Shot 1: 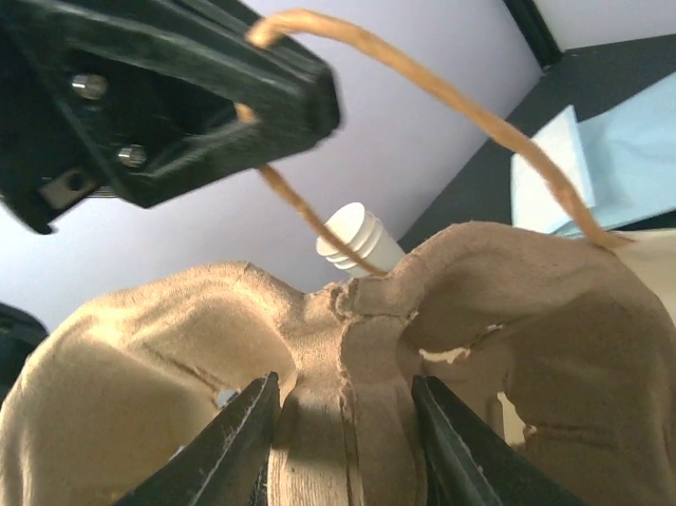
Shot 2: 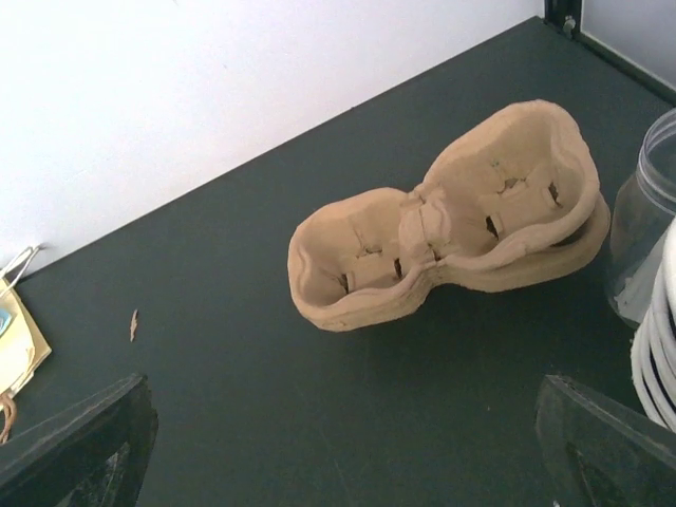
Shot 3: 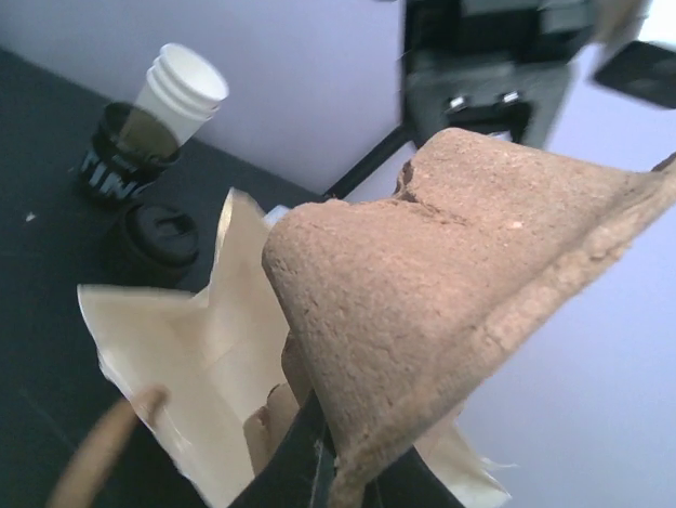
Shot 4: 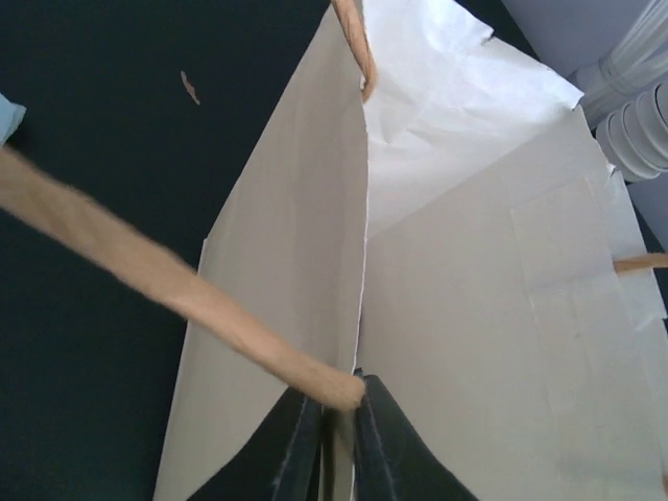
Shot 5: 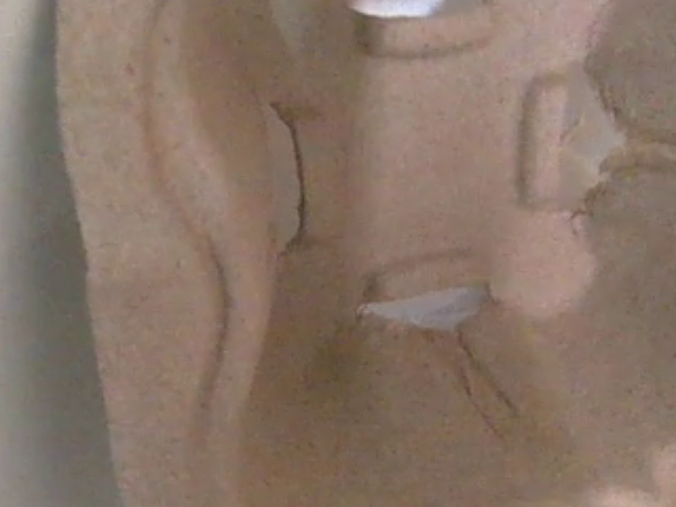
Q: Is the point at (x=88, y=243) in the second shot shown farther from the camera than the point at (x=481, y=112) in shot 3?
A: yes
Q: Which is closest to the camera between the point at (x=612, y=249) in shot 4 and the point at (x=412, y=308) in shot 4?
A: the point at (x=612, y=249) in shot 4
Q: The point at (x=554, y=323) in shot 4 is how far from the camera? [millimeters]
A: 223 mm
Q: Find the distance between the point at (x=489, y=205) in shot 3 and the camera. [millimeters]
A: 90 mm
